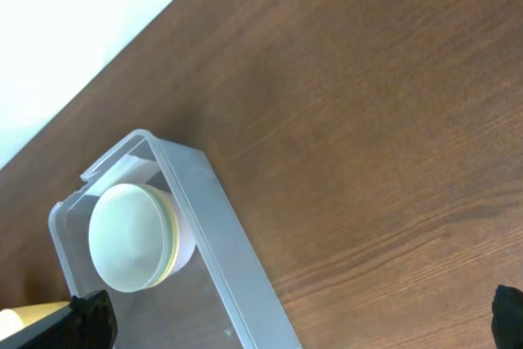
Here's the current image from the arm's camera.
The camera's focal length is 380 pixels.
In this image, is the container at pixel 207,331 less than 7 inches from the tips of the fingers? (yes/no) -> No.
